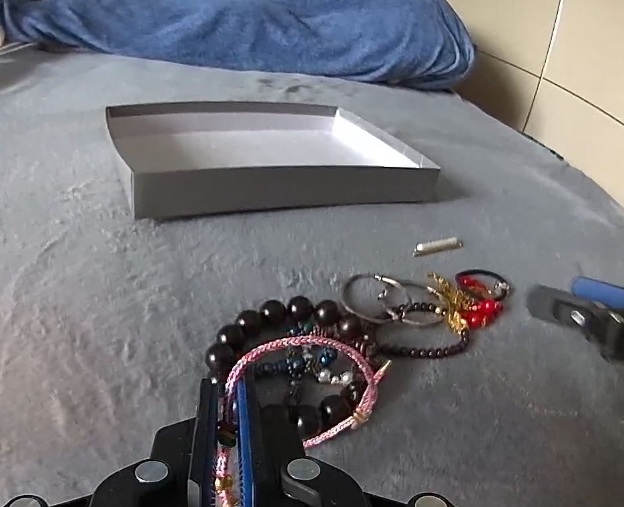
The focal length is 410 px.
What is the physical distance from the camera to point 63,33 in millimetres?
748

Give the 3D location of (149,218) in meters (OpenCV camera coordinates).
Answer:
(-0.114, -0.026, 0.274)

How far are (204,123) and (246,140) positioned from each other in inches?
2.03

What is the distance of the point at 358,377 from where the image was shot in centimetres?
19.0

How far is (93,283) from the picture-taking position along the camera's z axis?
21.0 cm

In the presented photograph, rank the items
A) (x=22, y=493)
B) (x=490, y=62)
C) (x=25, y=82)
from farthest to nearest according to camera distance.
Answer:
(x=490, y=62) → (x=25, y=82) → (x=22, y=493)

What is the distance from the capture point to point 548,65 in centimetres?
134.9

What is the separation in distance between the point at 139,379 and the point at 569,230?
54.9cm

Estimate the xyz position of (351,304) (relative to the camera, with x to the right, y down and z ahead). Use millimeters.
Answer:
(24, 30, 249)

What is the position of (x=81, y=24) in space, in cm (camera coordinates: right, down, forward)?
(-51.3, -57.2, 76.3)

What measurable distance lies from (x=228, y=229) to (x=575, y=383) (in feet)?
0.89

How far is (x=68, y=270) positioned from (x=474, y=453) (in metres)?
0.24

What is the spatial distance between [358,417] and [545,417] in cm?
12.6

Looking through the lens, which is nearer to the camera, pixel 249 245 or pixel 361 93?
pixel 249 245

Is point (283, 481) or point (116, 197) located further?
point (116, 197)

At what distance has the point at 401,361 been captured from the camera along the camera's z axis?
217mm

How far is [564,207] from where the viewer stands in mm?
560

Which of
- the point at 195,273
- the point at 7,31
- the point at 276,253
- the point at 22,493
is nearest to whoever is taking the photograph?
the point at 22,493

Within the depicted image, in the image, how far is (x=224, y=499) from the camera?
0.412ft

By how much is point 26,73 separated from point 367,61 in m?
0.81

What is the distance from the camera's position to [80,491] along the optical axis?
0.12m

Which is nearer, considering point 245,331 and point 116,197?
point 245,331

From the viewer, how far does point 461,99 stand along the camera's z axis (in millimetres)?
1142
